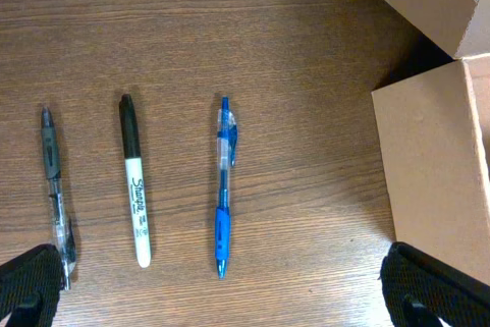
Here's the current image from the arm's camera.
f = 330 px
1. Considering the grey pen at (62, 229) and the box at (466, 114), which is closer to the gripper's fingertip position?
box
2. If the gripper wants to line up with the white marker at (126, 107), which way should it move laterally?
left
3. right or left: where does the white marker at (126, 107) have to go to get to the blue pen at (228, 131)?
right
